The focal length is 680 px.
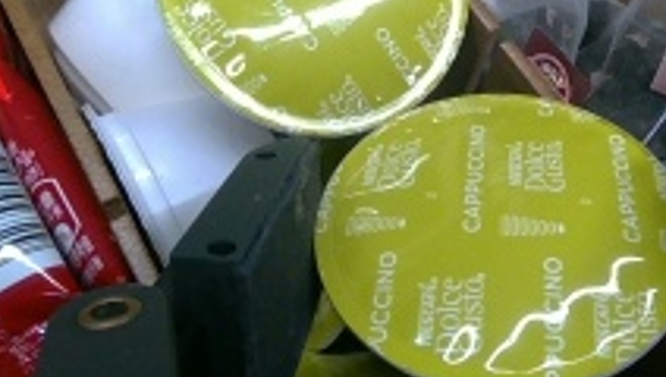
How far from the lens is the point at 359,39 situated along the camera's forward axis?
11.6cm

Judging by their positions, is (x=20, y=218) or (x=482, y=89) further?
(x=482, y=89)

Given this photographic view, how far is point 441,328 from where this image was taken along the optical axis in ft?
0.241

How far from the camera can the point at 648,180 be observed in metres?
0.082

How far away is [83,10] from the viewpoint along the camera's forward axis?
149 mm

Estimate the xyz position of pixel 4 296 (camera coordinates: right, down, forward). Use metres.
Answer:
(-0.043, 0.014, 0.100)

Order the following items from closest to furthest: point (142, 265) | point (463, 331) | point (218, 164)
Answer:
point (463, 331)
point (142, 265)
point (218, 164)

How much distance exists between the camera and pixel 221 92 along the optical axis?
114mm

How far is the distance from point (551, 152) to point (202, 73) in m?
0.058

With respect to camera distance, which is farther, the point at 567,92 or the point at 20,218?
the point at 567,92

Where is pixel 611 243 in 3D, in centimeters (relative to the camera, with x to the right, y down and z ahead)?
(3.3, 0.7, 7.7)

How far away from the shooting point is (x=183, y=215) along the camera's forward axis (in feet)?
0.384

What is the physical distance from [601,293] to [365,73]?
0.059 metres

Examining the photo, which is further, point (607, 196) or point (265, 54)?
point (265, 54)

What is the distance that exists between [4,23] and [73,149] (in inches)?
1.40

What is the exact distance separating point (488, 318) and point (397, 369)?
0.011 m

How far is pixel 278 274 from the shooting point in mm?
79

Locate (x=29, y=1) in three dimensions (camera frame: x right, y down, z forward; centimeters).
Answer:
(-6.7, -4.2, 16.2)

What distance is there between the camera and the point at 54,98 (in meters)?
0.112

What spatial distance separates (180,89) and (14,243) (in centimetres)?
4.3

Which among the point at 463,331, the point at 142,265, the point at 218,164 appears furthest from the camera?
the point at 218,164

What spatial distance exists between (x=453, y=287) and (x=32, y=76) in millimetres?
83

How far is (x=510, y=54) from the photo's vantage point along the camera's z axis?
0.118 m
